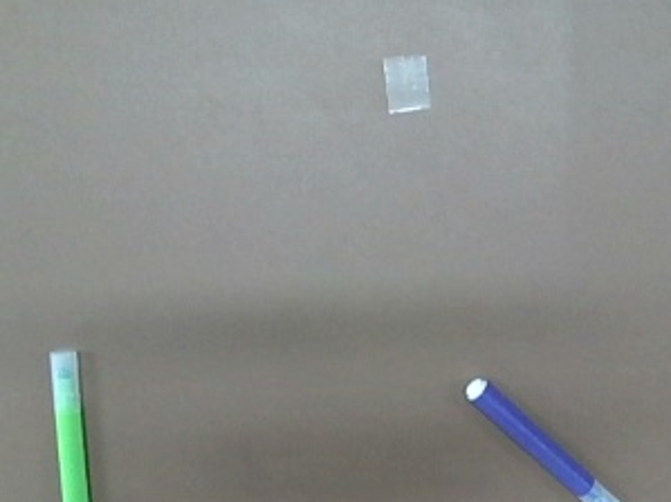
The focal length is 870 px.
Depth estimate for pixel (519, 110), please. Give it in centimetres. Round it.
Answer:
49
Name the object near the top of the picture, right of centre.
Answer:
It is a small, clear, roughly rectangular piece of plastic or tape.
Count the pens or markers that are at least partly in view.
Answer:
There are two pens or markers in view.
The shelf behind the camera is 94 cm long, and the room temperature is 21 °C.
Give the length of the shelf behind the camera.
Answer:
94 cm
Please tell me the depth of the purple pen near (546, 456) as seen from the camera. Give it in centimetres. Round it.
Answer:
51
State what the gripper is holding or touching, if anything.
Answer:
Nothing that can be seen
